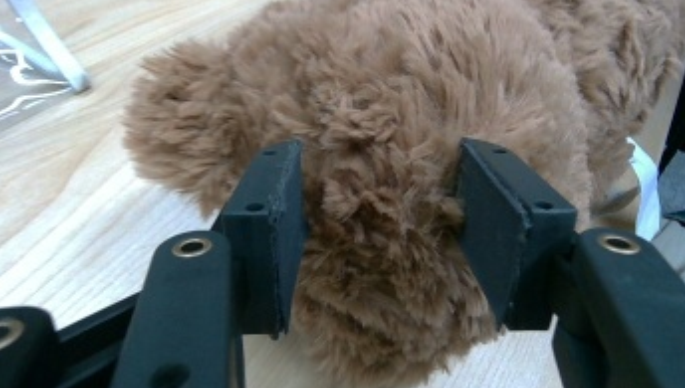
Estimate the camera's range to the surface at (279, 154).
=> 98 mm
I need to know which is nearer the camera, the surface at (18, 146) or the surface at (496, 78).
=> the surface at (496, 78)
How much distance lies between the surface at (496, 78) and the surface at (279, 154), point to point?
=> 55 mm
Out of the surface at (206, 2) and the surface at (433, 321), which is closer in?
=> the surface at (433, 321)
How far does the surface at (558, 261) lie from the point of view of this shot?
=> 74 mm
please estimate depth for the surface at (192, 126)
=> 120 mm
